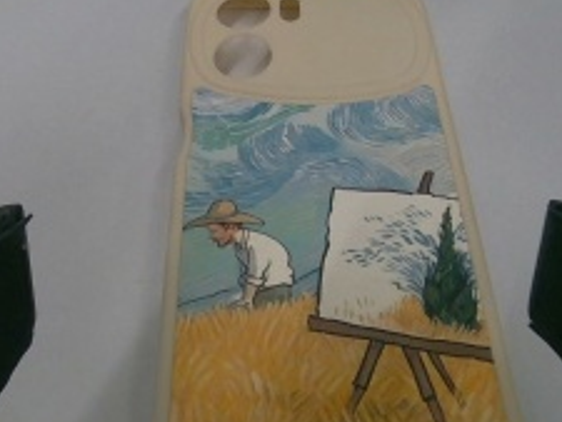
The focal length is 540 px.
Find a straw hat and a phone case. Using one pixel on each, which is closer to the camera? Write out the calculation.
Straw hat: pixel (223, 213), depth ~ 14.5 cm
Phone case: pixel (333, 378), depth ~ 12.2 cm
Depths: 12.2 < 14.5
Closer to the camera: phone case
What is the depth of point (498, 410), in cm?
11.7
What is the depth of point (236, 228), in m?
0.14
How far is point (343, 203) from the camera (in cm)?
14.4
